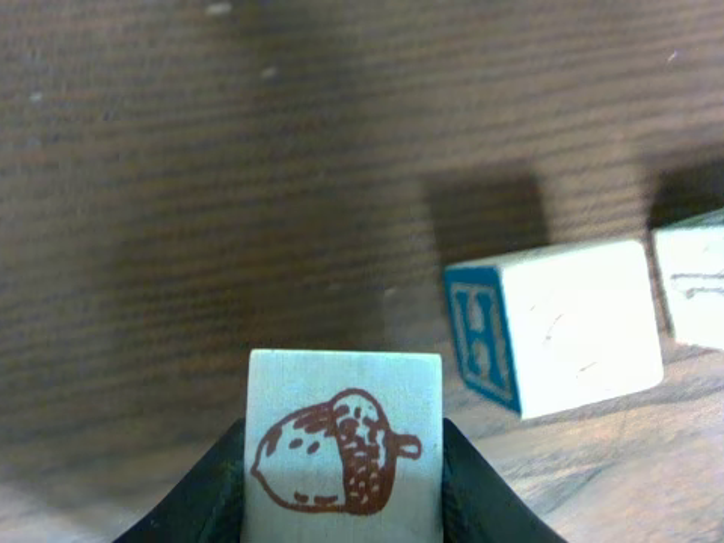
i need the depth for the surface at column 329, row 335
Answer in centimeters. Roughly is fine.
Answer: 12 cm
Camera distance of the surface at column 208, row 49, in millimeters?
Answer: 110 mm
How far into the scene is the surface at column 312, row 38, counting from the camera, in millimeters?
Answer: 115 mm
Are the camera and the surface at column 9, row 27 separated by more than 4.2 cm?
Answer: yes
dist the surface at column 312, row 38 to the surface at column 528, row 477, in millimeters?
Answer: 122 mm
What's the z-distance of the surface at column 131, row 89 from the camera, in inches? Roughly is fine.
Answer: 4 in
